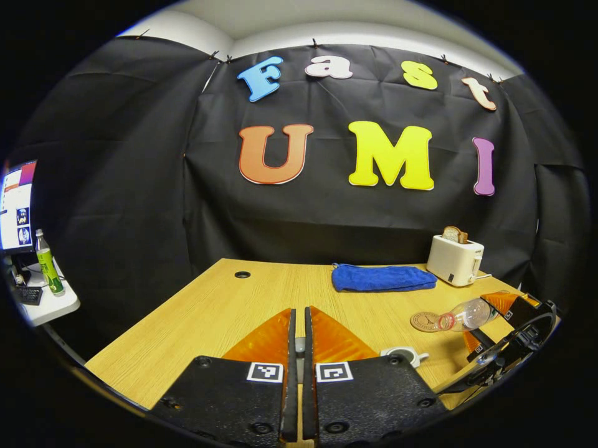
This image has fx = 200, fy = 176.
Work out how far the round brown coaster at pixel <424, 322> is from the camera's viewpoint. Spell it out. Three hundred forty-five millimetres
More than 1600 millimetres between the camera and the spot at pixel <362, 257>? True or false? False
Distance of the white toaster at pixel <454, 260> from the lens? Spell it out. Five hundred five millimetres
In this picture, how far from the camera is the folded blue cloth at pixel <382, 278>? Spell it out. Five hundred fifty-eight millimetres
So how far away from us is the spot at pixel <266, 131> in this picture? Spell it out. Seven hundred thirty-five millimetres
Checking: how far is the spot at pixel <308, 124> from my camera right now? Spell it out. Seven hundred seventeen millimetres
